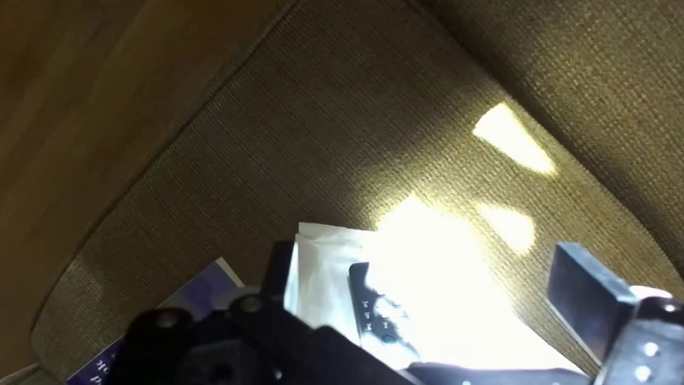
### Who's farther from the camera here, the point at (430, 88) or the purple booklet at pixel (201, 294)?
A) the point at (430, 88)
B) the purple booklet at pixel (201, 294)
B)

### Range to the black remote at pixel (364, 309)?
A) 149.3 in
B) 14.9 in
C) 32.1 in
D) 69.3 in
B)

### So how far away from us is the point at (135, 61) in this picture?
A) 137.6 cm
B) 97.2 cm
B)

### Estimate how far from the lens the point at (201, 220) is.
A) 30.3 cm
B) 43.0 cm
B)

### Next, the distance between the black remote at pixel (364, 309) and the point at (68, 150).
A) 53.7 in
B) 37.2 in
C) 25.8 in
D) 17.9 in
B)

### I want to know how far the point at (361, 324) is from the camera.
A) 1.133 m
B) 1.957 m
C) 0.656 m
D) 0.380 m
D)

